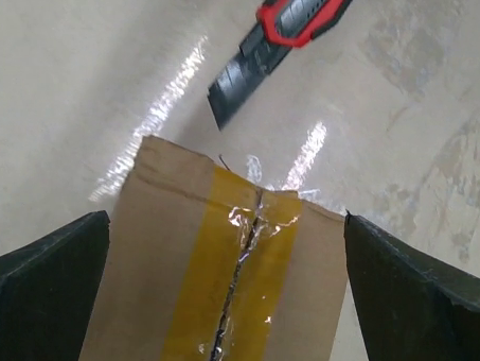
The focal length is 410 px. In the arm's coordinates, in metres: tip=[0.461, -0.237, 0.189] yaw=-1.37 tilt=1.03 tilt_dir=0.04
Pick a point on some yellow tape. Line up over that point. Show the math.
Yellow tape: at (220, 241)
Where the gripper would land: (209, 222)
Gap right in the image ≈ 0.004 m
Gap up in the image ≈ -0.008 m
Image right, in the arm's axes = (cos(yaw), sin(yaw)) = (cos(-1.37), sin(-1.37)) = (0.199, -0.980)
Image up, in the arm's axes = (-sin(yaw), cos(yaw)) = (0.980, 0.199)
Move = gap right × image right + gap up × image up = 0.004 × (0.199, -0.980) + (-0.008) × (0.980, 0.199) = (-0.007, -0.006) m
Goal = tip + move = (0.461, -0.237) + (-0.007, -0.006) = (0.454, -0.243) m
Length of the move = √((-0.007)² + (-0.006)²) = 0.009 m
Lined up to begin with (within 0.02 m)? 0.009 < 0.02, so yes
